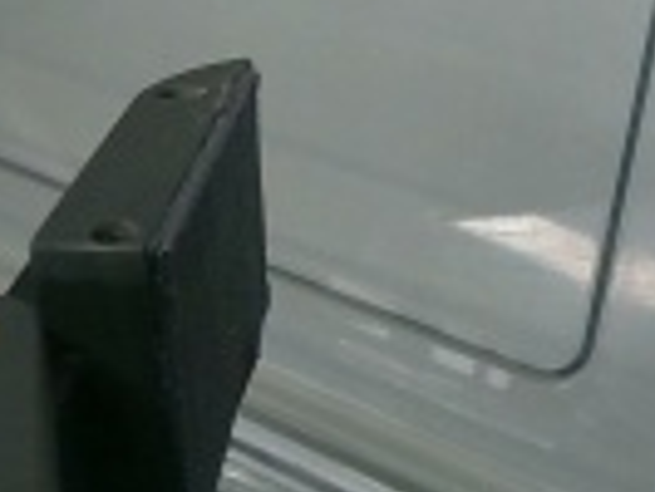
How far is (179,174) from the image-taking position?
0.085m

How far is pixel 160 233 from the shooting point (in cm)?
7.7

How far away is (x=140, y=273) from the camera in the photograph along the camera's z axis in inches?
2.97

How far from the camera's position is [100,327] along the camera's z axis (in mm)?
77

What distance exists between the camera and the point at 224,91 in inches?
3.96

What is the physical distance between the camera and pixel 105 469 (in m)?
0.081

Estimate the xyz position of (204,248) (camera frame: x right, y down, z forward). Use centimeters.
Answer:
(-0.9, 0.0, 8.5)

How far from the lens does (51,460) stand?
6.4 centimetres

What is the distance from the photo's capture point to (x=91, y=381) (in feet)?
0.257

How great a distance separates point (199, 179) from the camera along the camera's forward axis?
0.085 metres
